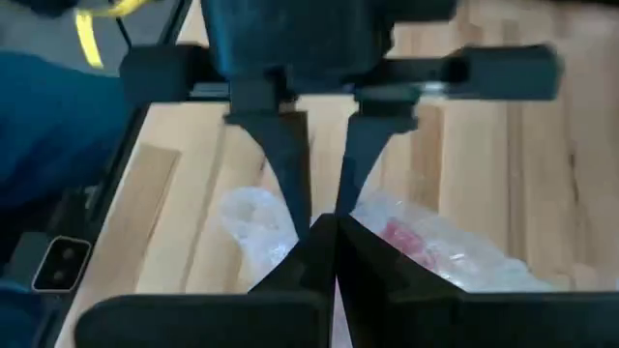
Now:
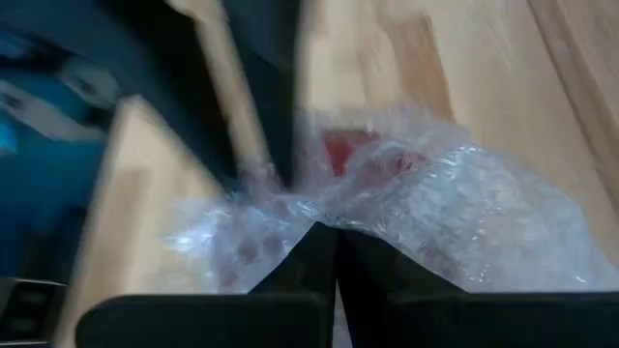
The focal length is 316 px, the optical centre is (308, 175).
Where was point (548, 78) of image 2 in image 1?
[494, 203]
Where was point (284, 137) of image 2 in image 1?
moved
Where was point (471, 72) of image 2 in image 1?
[451, 180]
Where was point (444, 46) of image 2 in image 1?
[440, 153]
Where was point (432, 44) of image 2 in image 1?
[433, 148]
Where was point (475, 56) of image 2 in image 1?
[457, 169]
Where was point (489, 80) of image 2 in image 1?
[461, 191]
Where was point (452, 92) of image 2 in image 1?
[436, 190]
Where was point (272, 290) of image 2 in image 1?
on the gripper
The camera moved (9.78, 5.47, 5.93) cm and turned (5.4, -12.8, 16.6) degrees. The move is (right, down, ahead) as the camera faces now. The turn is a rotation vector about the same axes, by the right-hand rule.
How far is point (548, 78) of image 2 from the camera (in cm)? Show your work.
In image 1: (494, 203)
Lens distortion: small
With the camera's turn undone = (494, 203) rotated by (-5.4, 12.8, -16.6) degrees = (611, 164)
Shift in y = 164 − 78 = 86 px
Pixels from centre = 164 − 175 = -11 px
Depth = (focal length × move down − pixels from centre × move ahead) / shift = (316 × 5.47 − (-11) × 5.93) / 86 = (1728.52 − (-65.23)) / 86 = 1793.75 / 86 = 20.9 cm
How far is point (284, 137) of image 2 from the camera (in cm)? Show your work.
In image 1: it moved, so can't triangulate
Depth ≈ 8.8 cm
